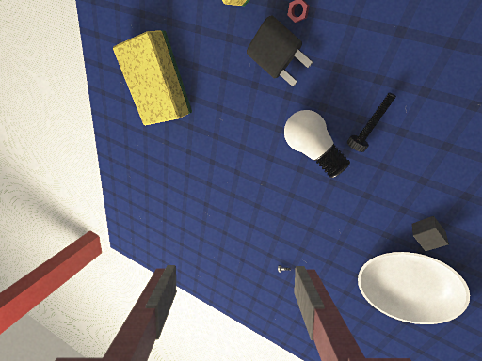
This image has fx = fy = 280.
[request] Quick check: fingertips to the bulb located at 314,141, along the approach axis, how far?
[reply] 112 mm
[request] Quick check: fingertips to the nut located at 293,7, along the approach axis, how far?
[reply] 116 mm
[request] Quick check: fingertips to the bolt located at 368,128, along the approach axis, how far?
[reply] 109 mm
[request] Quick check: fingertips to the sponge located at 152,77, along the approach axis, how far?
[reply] 182 mm
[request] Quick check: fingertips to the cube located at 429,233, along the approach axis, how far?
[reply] 102 mm
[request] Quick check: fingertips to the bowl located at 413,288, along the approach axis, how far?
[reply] 144 mm
